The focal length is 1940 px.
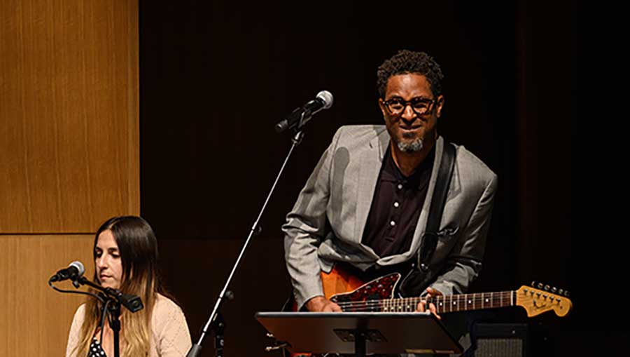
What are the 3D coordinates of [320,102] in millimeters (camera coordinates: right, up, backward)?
(21, 301, -7727)

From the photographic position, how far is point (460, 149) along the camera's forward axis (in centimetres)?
825

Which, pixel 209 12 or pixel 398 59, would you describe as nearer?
pixel 398 59

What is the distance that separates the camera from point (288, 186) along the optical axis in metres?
11.0

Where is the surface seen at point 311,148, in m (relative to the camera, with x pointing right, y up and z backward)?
(-0.02, 0.17, -10.96)

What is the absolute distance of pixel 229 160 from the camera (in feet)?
36.0

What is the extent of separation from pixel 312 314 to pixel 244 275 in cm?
514

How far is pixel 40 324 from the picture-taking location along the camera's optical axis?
27.3 ft

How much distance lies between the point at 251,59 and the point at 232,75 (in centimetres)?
14

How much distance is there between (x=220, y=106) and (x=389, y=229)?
2.99 meters

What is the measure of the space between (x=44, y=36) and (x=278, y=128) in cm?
155

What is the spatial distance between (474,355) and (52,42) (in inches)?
92.7

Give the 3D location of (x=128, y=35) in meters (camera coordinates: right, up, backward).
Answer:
(-0.82, 0.63, -8.56)

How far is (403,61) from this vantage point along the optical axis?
811 centimetres

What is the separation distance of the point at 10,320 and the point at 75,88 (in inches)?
41.2

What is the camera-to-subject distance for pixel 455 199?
8.01 meters

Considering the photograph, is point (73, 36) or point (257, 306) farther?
point (257, 306)

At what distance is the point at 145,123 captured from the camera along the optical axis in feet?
36.1

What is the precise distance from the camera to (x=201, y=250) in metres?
11.1

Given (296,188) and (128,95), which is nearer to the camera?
(128,95)

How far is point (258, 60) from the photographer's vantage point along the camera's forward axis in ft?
35.8
